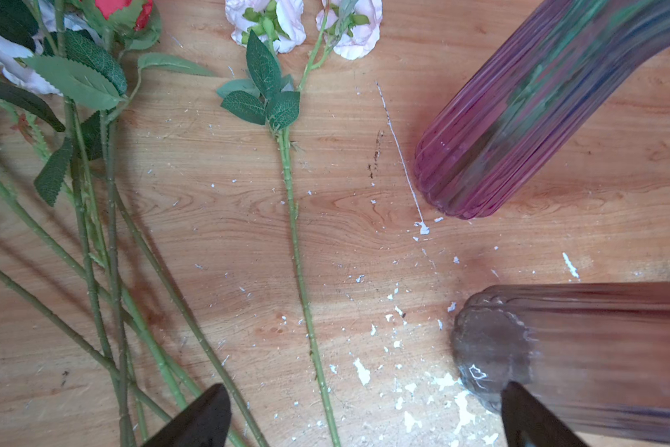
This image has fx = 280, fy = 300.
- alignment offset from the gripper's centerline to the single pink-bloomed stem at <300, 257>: left 6 centimetres; down 4 centimetres
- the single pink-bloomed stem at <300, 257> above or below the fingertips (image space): above
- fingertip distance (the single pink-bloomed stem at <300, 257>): 17 centimetres
